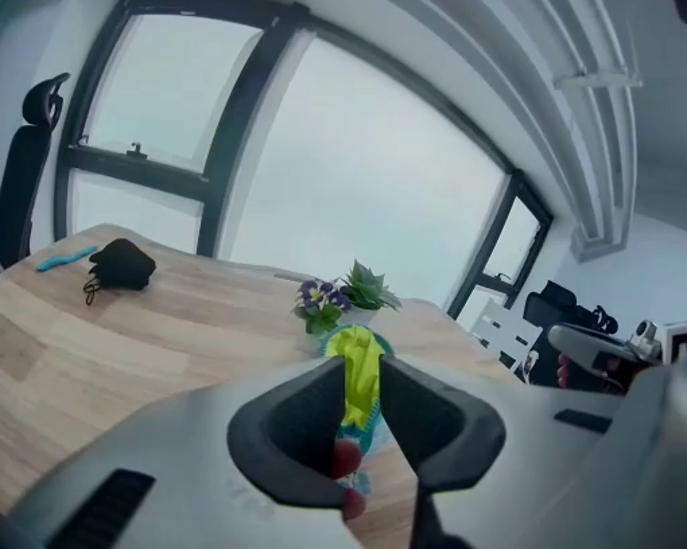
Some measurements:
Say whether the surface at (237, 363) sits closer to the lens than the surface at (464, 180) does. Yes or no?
Yes
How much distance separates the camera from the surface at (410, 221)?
112 cm
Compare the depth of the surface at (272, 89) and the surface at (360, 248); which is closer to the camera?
The surface at (272, 89)
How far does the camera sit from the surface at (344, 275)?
116 cm
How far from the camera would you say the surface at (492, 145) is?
96 cm
